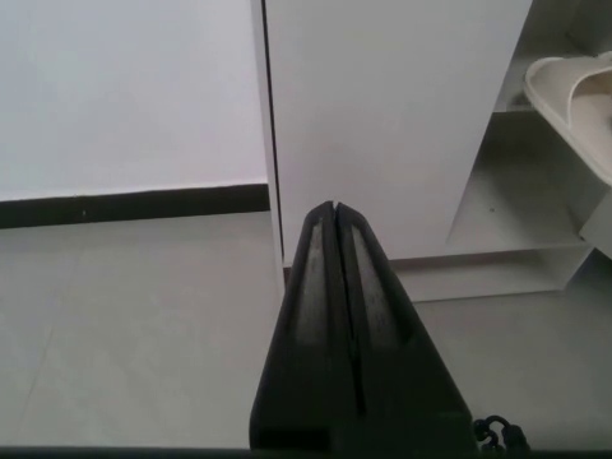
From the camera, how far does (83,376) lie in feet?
1.832

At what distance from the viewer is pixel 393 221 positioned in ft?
1.605

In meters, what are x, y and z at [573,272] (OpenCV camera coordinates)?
(0.402, 0.065, 0.625)

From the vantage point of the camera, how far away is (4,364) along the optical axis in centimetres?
56.8

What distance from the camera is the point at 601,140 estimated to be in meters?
0.346

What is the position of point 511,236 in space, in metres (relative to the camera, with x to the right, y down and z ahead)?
(0.281, 0.010, 0.569)

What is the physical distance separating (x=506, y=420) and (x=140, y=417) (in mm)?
476

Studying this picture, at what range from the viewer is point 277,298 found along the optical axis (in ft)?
2.076

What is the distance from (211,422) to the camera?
521 mm

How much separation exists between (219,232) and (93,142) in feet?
0.779

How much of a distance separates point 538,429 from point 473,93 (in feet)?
1.435

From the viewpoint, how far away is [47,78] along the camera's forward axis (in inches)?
21.76

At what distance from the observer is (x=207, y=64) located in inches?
22.10

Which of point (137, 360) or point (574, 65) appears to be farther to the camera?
point (137, 360)

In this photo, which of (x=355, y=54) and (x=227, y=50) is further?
(x=227, y=50)

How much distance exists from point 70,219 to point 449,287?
63.6 cm

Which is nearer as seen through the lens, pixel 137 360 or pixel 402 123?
pixel 402 123

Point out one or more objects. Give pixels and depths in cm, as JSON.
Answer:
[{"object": "white slippers", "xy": [589, 109], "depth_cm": 37.0}]
